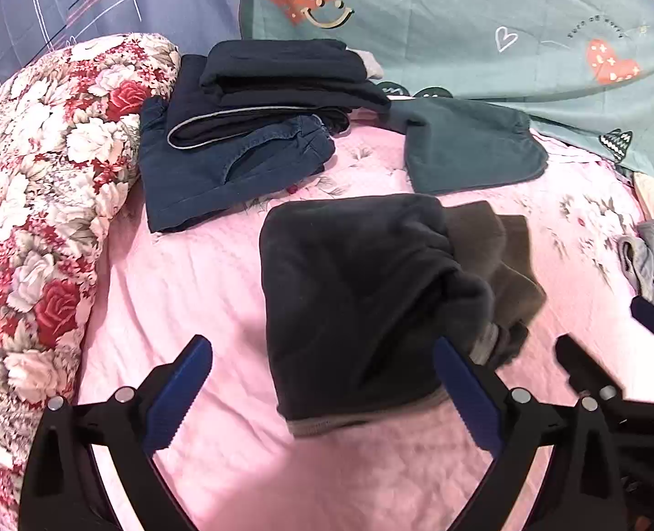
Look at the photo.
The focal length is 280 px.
Guess how far the spot at [557, 272] is from the lens.
Answer: 0.277 metres
How distant is the spot at [208, 469] from the spot at [391, 117]?
Answer: 0.451 metres
How far does the spot at [109, 254] sit from the spot at [557, 272]?
Answer: 0.588 metres
Is the spot at [201, 50] more than 0.17 metres from where the picture was taken? Answer yes or no.
Answer: yes
Estimate the camera's range to the spot at [109, 254].
Answer: 0.290 metres
